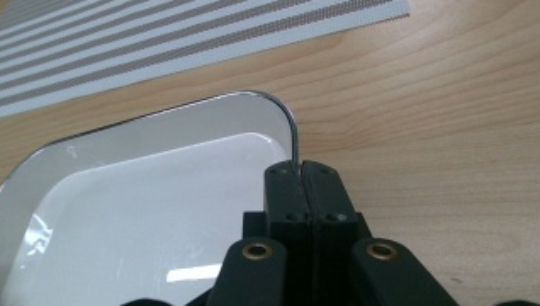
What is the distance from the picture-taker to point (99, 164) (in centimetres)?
20.4

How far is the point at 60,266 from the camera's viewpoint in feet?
0.577

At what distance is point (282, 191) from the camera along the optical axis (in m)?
0.089

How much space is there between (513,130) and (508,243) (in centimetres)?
4.8

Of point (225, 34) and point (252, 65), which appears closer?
point (252, 65)

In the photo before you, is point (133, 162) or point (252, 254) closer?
point (252, 254)

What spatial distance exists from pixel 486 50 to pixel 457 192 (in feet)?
0.252

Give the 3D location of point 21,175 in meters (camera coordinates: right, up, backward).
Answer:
(-0.132, -0.012, -0.193)

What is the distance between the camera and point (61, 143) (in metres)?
0.197

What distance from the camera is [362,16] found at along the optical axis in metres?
0.216

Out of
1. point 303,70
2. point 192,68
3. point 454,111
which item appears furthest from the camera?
point 192,68

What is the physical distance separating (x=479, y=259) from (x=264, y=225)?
86 mm

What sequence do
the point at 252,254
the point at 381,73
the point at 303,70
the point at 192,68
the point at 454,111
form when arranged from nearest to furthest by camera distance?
the point at 252,254 < the point at 454,111 < the point at 381,73 < the point at 303,70 < the point at 192,68

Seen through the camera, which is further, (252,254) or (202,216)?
(202,216)

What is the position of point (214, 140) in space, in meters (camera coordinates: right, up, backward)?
(-0.028, 0.006, -0.186)

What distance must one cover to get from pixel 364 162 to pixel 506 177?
0.175ft

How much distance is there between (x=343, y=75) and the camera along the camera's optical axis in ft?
0.639

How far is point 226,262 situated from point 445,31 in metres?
0.175

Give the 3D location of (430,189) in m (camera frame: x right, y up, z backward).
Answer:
(0.063, -0.014, -0.144)

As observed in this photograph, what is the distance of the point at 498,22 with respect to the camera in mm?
179

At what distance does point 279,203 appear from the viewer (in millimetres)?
83

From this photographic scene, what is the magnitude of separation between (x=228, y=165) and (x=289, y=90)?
0.057 m

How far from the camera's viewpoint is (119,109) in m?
0.248
